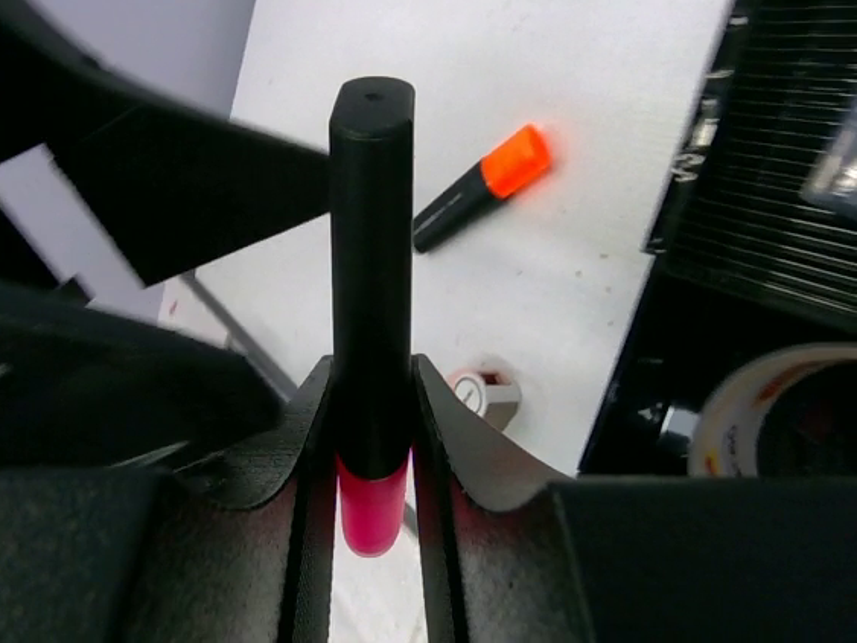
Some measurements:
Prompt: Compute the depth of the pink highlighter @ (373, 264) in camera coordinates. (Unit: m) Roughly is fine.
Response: approximately 0.09 m

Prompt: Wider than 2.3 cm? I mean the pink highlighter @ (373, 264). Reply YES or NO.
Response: NO

